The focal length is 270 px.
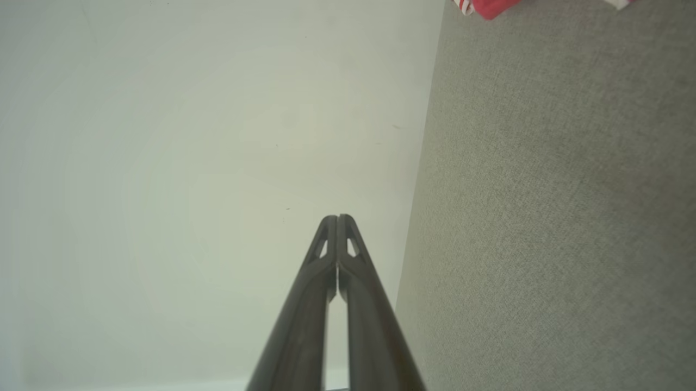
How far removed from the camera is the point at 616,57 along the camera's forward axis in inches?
4.37

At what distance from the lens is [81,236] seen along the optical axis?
575mm

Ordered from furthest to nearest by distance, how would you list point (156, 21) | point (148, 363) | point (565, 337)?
point (148, 363) → point (156, 21) → point (565, 337)

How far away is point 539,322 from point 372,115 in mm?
438

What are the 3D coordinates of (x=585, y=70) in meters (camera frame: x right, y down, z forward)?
(0.118, -0.073, 0.126)

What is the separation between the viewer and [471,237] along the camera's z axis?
0.241 metres

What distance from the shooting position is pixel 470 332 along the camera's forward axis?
251mm

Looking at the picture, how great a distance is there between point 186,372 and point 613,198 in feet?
3.352

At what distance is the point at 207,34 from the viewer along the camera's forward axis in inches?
16.89

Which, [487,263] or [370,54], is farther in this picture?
[370,54]

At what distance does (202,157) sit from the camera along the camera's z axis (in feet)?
1.724

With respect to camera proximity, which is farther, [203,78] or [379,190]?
[379,190]

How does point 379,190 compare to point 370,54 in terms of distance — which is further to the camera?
point 379,190

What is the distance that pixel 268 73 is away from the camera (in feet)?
1.525

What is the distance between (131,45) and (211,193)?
0.917ft

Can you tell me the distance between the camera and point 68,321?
0.636 metres

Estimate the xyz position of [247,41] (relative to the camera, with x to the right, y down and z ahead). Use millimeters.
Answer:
(-169, -294, 438)

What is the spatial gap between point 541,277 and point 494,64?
0.518 ft

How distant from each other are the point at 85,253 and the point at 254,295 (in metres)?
0.399

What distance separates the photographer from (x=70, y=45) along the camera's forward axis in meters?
0.404

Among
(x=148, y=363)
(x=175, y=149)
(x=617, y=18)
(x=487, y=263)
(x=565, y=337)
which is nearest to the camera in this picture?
(x=617, y=18)

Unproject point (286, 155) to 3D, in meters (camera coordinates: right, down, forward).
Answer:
(-0.127, -0.127, 0.548)
